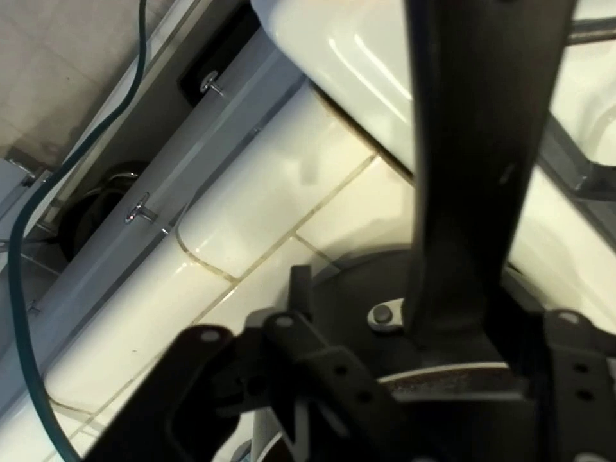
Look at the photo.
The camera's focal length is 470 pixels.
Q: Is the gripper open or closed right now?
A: Can't tell for sure, the fingertips aren't clearly visible
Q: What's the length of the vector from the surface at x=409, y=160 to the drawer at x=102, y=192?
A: approximately 798 millimeters
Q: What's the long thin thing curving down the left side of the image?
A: It's a dark green cable or cord.
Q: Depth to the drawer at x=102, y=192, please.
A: approximately 889 millimeters
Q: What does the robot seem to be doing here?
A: Handling a dark pot or pan by the stove
